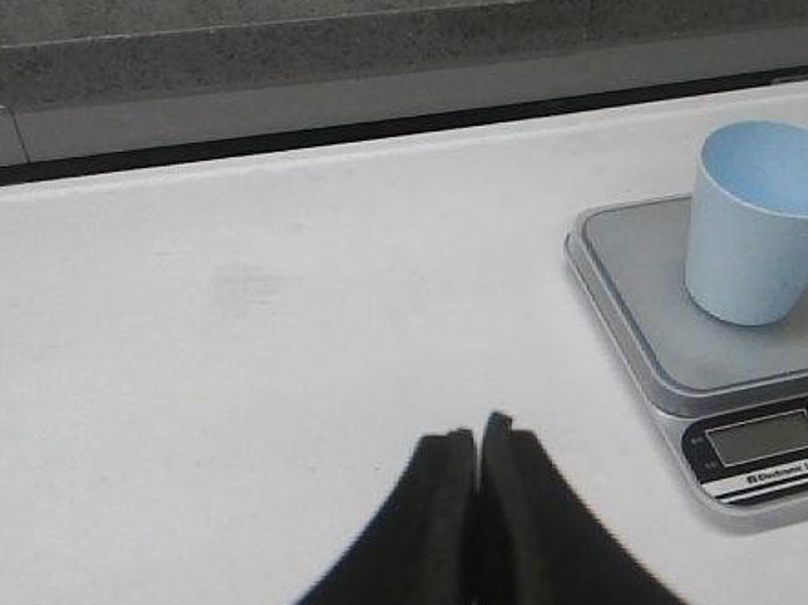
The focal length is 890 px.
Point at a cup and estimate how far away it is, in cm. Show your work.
Location: (779, 187)
Edges: (756, 325), (788, 124)
Size in pixels = √((788 - 756)² + (325 - 124)²) = 204 px
Real size ≈ 10.0 cm
Distance = focal length · real size / size in pixels = 890 · 10.0 / 204 = 43.6 cm
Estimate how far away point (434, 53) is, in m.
0.593
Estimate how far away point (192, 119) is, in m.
0.597
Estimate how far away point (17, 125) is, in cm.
56.6
